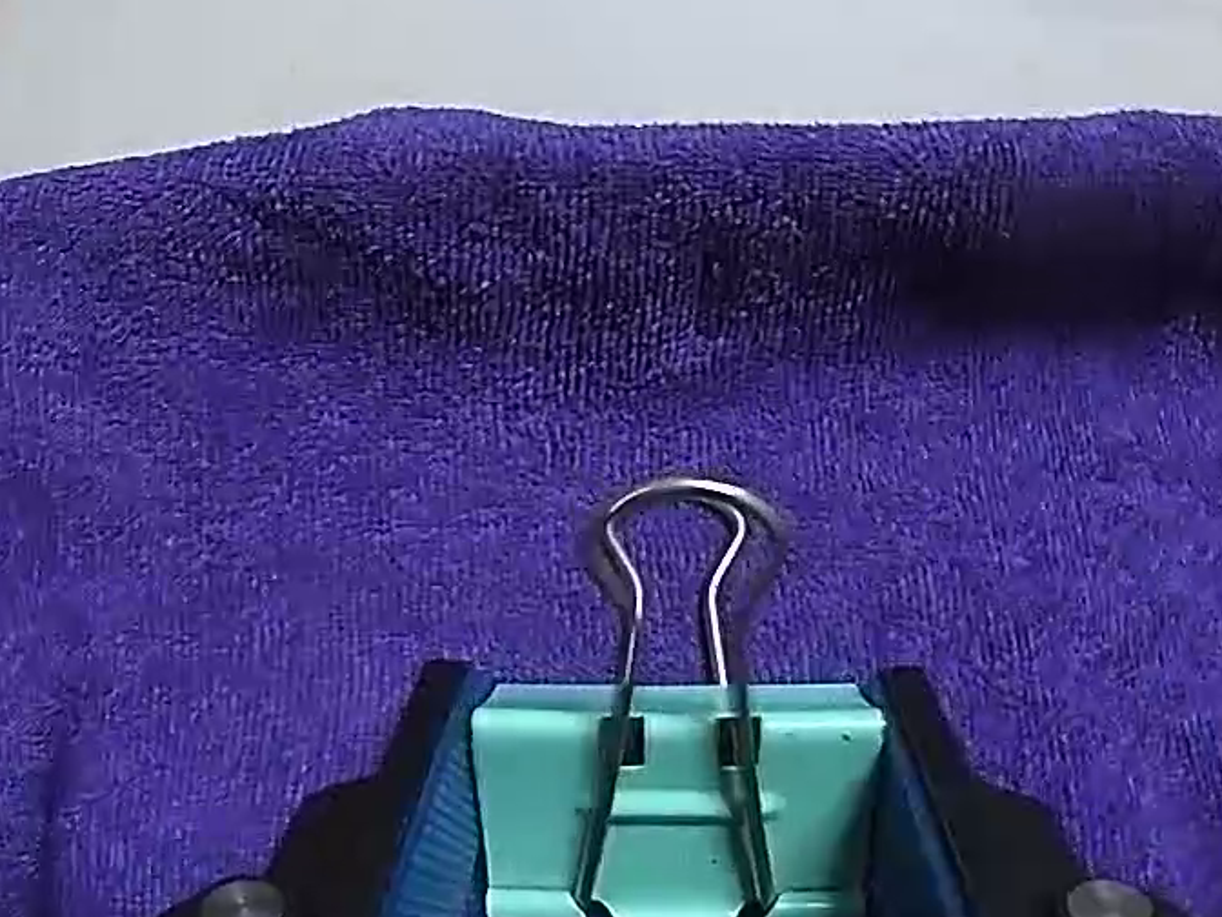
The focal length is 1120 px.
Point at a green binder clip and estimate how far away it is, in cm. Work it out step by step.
Position in the image: (635, 803)
Endpoints: (480, 704), (870, 704)
Size in pixels = 870 - 480 = 390 px
Actual size ~ 3.8 cm
Depth = focal length * actual size / size in pixels = 1120 * 3.8 / 390 = 10.9 cm
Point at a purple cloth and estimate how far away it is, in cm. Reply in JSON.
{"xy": [160, 457], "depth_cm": 12.5}
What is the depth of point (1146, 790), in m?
0.123
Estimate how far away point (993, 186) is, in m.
0.132
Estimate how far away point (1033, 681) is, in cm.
13.0
